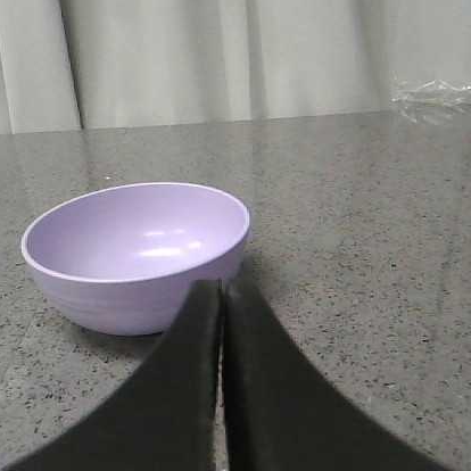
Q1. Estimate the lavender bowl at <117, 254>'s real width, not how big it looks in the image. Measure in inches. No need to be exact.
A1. I'd put it at 4 inches.

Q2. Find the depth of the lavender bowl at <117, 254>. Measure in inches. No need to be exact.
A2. It's roughly 15 inches from the lens.

